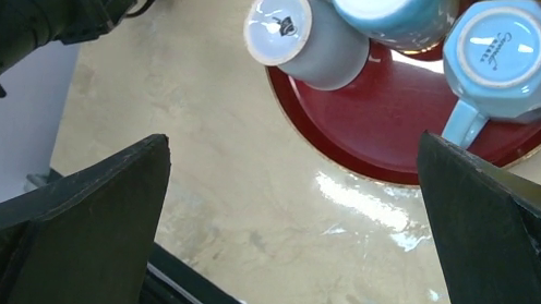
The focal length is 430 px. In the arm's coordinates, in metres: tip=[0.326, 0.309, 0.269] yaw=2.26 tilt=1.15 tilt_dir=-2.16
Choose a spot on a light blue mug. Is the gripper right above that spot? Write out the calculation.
Light blue mug: at (508, 52)
Going straight down, the gripper lands at: (452, 160)
Error right in the image: about 0.059 m
Error up in the image: about 0.056 m
Image right, in the arm's axes = (cos(yaw), sin(yaw)) = (cos(2.26), sin(2.26)) = (-0.636, 0.772)
Image up, in the arm's axes = (-sin(yaw), cos(yaw)) = (-0.772, -0.636)
Move = error right * image right + error up * image up = 0.059 * (-0.636, 0.772) + 0.056 * (-0.772, -0.636) = (-0.081, 0.010) m
Goal = tip + move = (0.326, 0.309) + (-0.081, 0.010) = (0.245, 0.319) m
Length of the move = sqrt((-0.081)^2 + 0.010^2) = 0.082 m
Lined up (within 0.02 m)? 0.082 >= 0.02, so no
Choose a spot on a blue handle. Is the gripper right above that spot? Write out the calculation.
Blue handle: at (465, 123)
Going straight down, the gripper lands at: (452, 160)
Error right in the image: about 0.026 m
Error up in the image: about 0.021 m
Image right, in the arm's axes = (cos(yaw), sin(yaw)) = (cos(2.26), sin(2.26)) = (-0.636, 0.772)
Image up, in the arm's axes = (-sin(yaw), cos(yaw)) = (-0.772, -0.636)
Move = error right * image right + error up * image up = 0.026 * (-0.636, 0.772) + 0.021 * (-0.772, -0.636) = (-0.033, 0.007) m
Goal = tip + move = (0.326, 0.309) + (-0.033, 0.007) = (0.293, 0.316) m
Length of the move = sqrt((-0.033)^2 + 0.007^2) = 0.034 m
Lined up (within 0.02 m)? 0.034 >= 0.02, so no
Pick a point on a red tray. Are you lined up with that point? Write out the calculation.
Red tray: at (368, 125)
Going straight down, the gripper lands at: (452, 160)
Error right in the image: about -0.073 m
Error up in the image: about 0.033 m
Image right, in the arm's axes = (cos(yaw), sin(yaw)) = (cos(2.26), sin(2.26)) = (-0.636, 0.772)
Image up, in the arm's axes = (-sin(yaw), cos(yaw)) = (-0.772, -0.636)
Move = error right * image right + error up * image up = -0.073 * (-0.636, 0.772) + 0.033 * (-0.772, -0.636) = (0.021, -0.077) m
Goal = tip + move = (0.326, 0.309) + (0.021, -0.077) = (0.347, 0.232) m
Length of the move = sqrt(0.021^2 + (-0.077)^2) = 0.080 m
Lined up (within 0.02 m)? 0.080 >= 0.02, so no
